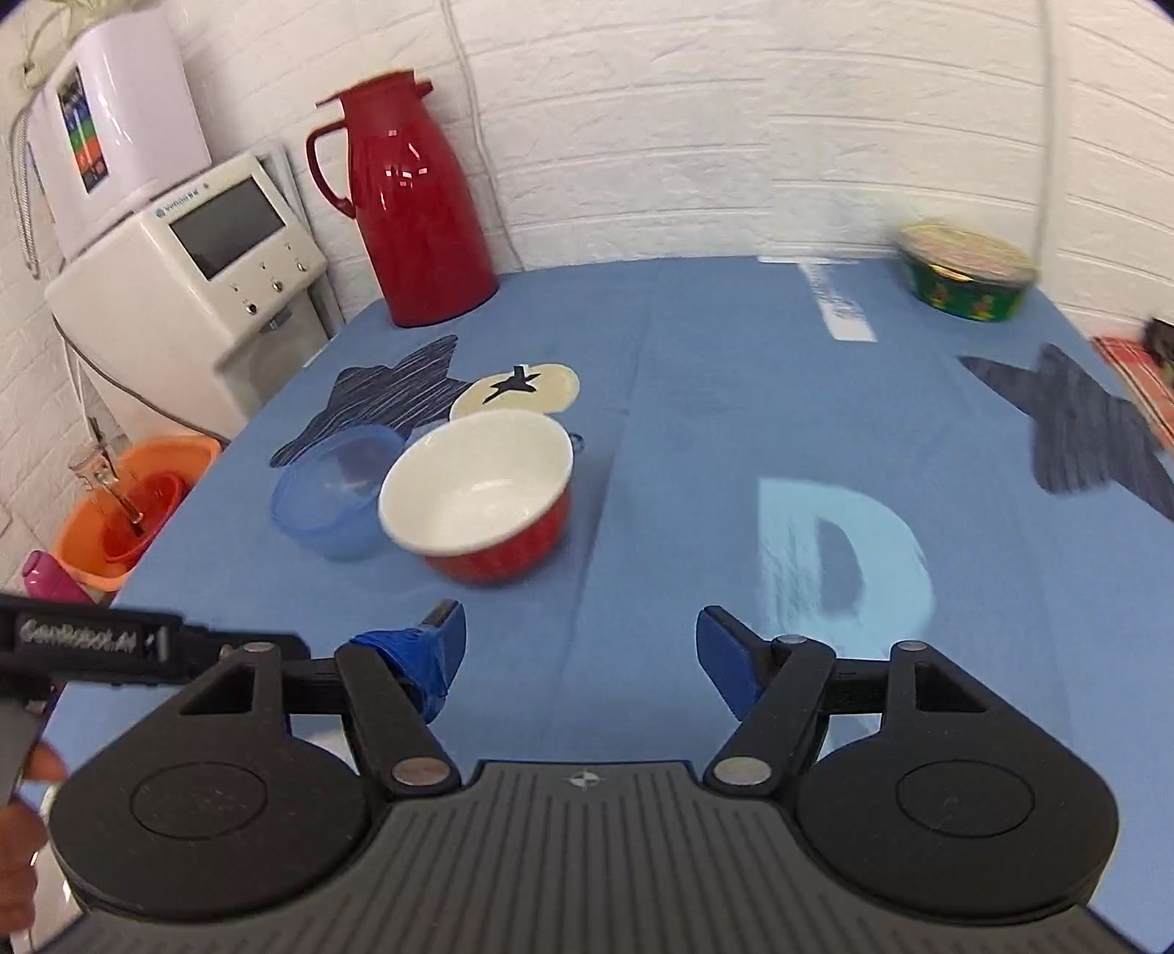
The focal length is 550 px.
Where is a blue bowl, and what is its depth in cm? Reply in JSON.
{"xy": [323, 505], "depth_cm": 36.1}
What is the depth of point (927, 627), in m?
0.224
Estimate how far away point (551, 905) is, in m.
0.037
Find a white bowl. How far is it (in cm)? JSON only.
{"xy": [475, 481], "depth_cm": 33.0}
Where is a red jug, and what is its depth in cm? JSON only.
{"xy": [409, 203], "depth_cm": 51.1}
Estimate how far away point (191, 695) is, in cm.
6.3
